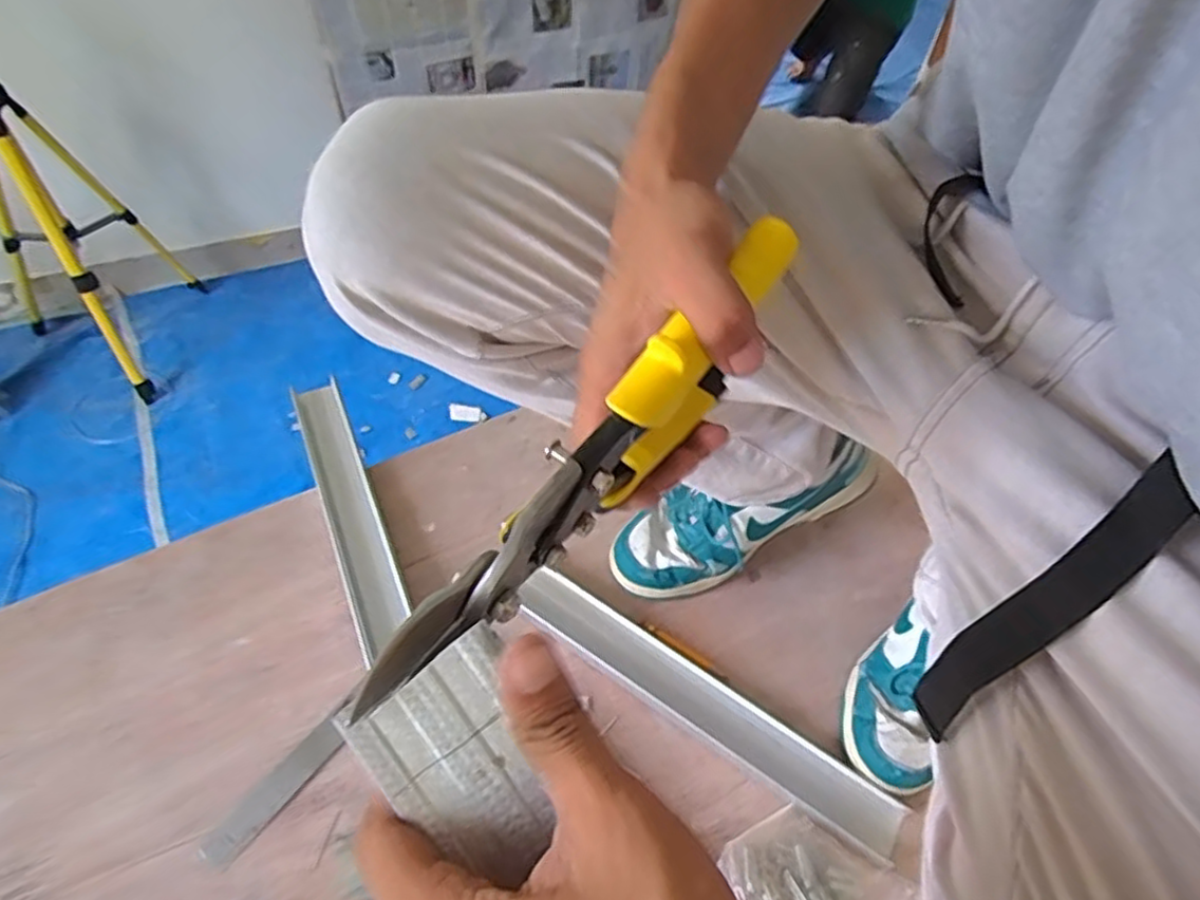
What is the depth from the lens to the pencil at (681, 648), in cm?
66.8
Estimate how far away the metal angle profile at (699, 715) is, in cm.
63.1
